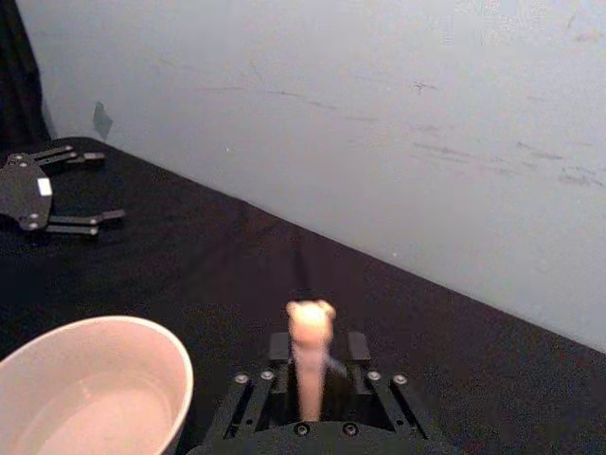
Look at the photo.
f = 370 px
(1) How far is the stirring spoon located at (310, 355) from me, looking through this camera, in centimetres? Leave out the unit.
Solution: 14.0
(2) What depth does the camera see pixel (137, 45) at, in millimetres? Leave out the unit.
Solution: 587
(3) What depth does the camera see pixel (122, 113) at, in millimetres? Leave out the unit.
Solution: 686
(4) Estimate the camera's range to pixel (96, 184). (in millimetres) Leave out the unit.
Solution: 606
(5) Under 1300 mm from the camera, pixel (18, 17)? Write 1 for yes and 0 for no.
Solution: 1
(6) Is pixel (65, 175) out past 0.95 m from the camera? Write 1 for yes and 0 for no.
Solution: 0
